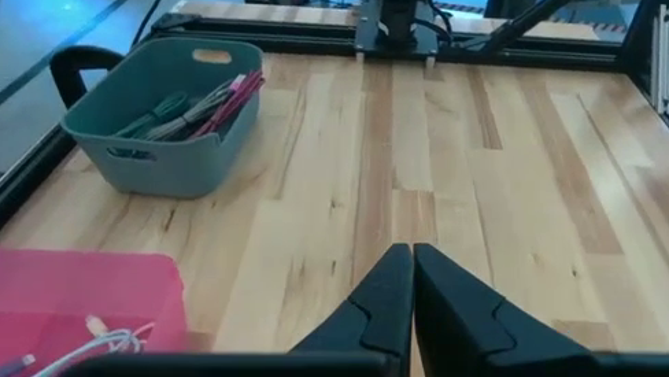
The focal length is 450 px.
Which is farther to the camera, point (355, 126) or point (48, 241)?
point (355, 126)

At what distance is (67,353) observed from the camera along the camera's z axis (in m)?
0.34

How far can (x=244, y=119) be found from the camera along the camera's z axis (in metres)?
0.51

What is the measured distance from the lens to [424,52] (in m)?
0.65

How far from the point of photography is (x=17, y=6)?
312.1 centimetres

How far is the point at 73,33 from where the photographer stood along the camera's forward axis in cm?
280.6

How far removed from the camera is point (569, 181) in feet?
1.52

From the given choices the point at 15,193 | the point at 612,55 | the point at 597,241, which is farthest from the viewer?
the point at 612,55

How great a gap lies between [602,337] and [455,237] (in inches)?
5.67

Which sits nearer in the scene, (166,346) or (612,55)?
(166,346)

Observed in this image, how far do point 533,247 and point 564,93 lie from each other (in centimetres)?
31.2

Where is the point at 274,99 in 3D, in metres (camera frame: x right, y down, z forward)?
(-0.077, -0.117, 0.595)

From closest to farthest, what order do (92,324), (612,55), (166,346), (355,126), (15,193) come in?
(166,346), (92,324), (15,193), (355,126), (612,55)

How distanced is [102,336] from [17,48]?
2.98 meters

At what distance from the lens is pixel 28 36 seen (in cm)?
278.4

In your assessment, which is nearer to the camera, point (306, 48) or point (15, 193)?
point (15, 193)

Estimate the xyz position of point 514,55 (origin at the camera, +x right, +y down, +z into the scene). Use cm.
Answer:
(27.5, -20.3, 65.3)

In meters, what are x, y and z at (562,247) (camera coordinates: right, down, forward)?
(0.214, 0.055, 0.397)

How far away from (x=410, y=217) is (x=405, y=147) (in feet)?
0.37

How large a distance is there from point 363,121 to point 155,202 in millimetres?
255

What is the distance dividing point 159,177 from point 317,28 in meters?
0.41

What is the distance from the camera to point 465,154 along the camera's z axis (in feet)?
1.65

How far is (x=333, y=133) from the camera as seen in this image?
1.755ft
